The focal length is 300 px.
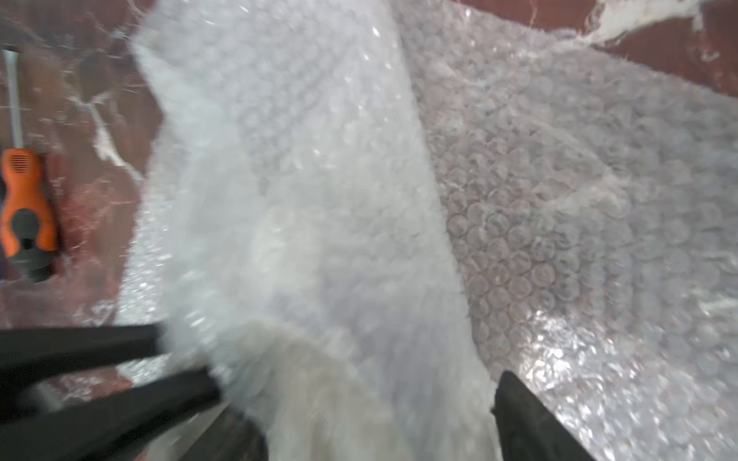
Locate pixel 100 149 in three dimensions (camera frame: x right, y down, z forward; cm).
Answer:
(-22.2, -6.3, 25.7)

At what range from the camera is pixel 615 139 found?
0.380 ft

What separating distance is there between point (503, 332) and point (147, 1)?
1.016ft

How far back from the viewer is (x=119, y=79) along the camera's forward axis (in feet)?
0.783

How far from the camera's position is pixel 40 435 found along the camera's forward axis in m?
0.069

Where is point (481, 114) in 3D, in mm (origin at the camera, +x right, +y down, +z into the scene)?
(53, -51, 135)

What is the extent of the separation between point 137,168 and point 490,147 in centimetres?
25.8

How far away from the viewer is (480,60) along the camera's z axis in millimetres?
133

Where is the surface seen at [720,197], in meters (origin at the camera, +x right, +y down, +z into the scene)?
(0.132, -0.012, 0.105)

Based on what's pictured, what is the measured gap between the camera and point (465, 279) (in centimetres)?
14.6

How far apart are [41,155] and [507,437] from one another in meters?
0.424

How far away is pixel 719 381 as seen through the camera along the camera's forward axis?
11.1 cm

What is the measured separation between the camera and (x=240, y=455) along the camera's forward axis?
7.7 centimetres

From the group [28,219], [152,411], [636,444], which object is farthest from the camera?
[28,219]

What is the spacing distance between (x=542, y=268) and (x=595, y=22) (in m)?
0.098

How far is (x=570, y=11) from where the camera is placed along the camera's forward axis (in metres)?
0.118

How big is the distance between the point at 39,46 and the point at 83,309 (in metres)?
0.227

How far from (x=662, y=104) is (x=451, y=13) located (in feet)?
0.310

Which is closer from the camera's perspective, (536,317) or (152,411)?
(152,411)

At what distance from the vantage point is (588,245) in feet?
0.405

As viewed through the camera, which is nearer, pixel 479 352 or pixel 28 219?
pixel 479 352

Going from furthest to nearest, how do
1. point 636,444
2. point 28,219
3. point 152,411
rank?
point 28,219, point 636,444, point 152,411

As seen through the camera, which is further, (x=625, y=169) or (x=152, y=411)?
(x=625, y=169)
